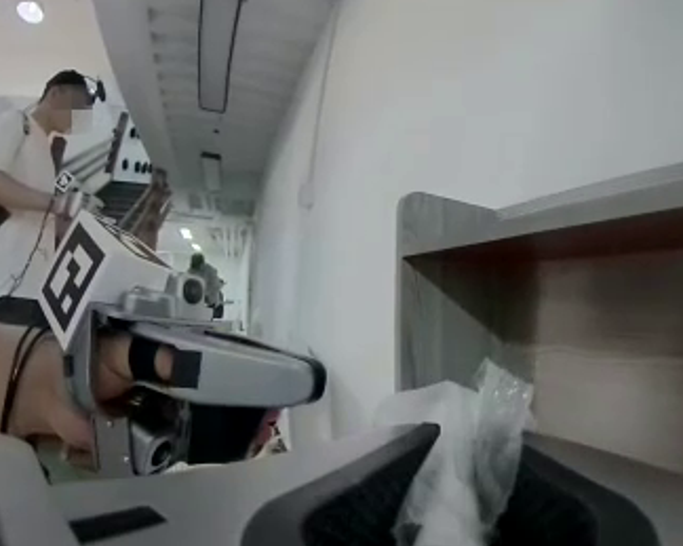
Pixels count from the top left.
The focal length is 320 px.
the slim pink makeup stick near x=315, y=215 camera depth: Not in frame.
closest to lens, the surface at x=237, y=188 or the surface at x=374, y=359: The surface at x=374, y=359.
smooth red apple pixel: No smooth red apple visible.
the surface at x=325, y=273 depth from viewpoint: 1028 mm.
